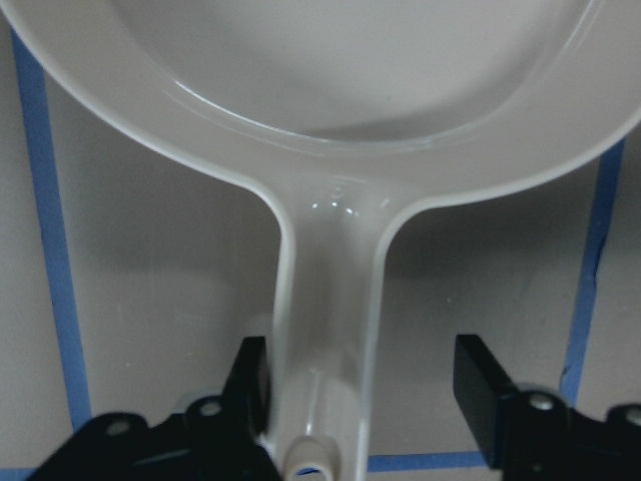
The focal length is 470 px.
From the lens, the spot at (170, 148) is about 14.7 cm away.
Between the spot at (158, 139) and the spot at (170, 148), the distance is 0.5 cm.
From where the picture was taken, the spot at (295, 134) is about 18.8 cm away.
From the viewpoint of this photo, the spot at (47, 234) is 19.5 cm away.
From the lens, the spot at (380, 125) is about 19.1 cm away.
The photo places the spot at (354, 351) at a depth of 17.4 cm.
